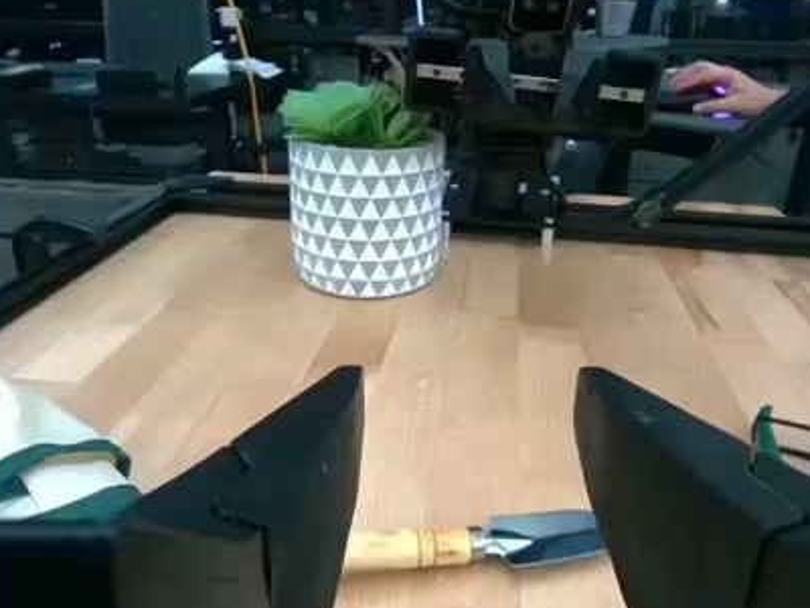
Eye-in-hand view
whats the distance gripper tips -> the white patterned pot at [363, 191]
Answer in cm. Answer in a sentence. The white patterned pot is 41.9 centimetres away.
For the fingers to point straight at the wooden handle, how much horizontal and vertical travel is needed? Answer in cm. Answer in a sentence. The move is 2.2 centimetres to the left and 15.5 centimetres down.
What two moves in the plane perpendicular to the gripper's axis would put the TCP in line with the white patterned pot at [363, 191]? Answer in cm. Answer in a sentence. Aligning the claw with the white patterned pot at [363, 191] in gripper coordinates takes 4.6 centimetres to the left and 5.5 centimetres down.
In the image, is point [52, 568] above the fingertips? No.
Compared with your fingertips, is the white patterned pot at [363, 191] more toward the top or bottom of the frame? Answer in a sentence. The white patterned pot at [363, 191] is nearer the top of the frame than the fingertips.
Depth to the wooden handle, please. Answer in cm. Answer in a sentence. I'd say 29.0 centimetres.
